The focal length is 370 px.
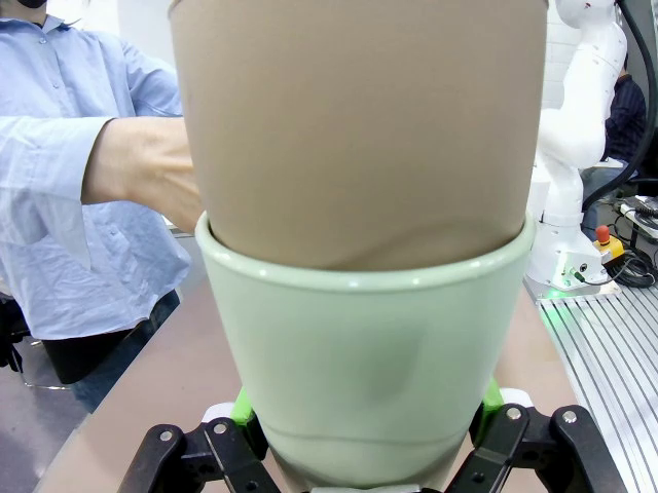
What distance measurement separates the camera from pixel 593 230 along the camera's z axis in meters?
0.821

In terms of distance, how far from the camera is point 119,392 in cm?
43.8

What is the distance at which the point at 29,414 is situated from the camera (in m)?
1.517

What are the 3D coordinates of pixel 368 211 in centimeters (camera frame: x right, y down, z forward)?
(0.6, -0.7, 5.9)

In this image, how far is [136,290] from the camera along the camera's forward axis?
1.895 feet

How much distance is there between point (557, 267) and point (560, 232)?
0.269 feet

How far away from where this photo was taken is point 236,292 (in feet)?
0.233

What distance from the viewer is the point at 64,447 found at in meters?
1.355

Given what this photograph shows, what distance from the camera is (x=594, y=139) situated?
0.581 metres

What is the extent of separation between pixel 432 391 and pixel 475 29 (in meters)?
0.069

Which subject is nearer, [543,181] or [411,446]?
[411,446]

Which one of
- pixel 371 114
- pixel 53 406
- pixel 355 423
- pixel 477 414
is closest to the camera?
pixel 371 114

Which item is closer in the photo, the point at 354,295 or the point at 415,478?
the point at 354,295

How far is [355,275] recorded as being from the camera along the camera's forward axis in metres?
0.061

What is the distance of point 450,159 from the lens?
0.181 feet

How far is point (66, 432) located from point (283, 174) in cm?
218.7

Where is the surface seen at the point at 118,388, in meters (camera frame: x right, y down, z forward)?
(-0.301, 0.194, 0.447)

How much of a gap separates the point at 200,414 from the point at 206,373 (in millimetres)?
76

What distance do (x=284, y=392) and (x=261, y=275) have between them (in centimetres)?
3.0

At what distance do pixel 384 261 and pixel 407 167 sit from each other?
1.6 centimetres

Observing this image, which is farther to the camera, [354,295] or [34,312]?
[34,312]

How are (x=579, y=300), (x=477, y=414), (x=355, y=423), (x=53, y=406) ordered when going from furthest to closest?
(x=53, y=406)
(x=579, y=300)
(x=477, y=414)
(x=355, y=423)

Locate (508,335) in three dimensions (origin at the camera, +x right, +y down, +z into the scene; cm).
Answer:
(24.7, 11.4, 46.7)
